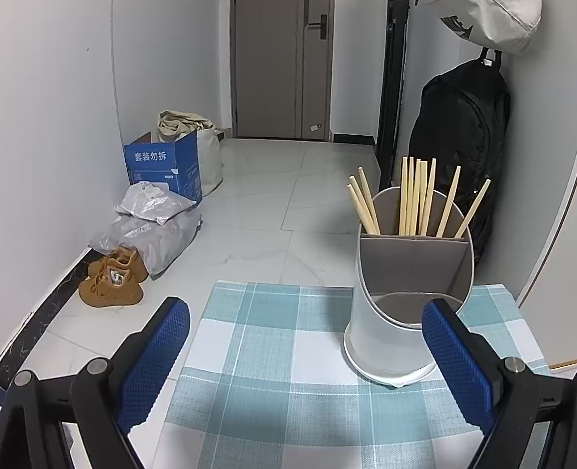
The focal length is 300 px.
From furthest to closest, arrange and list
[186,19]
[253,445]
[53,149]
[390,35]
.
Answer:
[390,35] > [186,19] > [53,149] > [253,445]

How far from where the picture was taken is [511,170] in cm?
43.9

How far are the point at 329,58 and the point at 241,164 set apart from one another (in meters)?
1.140

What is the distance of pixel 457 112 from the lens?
424 millimetres

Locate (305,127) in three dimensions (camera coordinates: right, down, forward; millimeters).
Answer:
(143, -923, 2498)

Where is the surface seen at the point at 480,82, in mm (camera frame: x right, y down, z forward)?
(341, -268, 409)

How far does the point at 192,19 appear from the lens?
1595 millimetres

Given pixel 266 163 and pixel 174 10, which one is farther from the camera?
pixel 266 163

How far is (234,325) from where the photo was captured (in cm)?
35.9

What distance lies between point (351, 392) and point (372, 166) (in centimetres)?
192.3

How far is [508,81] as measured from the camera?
408 millimetres

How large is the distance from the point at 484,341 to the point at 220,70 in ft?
8.757

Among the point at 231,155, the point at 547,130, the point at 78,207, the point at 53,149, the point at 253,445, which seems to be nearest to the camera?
the point at 253,445

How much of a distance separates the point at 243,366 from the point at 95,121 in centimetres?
117.3

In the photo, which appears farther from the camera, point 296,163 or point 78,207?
point 296,163

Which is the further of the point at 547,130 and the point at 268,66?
the point at 268,66

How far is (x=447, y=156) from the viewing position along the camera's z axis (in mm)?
458

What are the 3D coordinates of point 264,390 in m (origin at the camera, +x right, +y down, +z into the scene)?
(-0.026, 0.161, 0.284)

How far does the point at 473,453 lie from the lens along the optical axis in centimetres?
19.6

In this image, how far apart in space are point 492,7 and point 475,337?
485 mm

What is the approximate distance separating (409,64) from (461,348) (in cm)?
147.6

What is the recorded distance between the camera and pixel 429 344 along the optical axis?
3.94 inches

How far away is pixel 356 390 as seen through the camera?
28.2cm
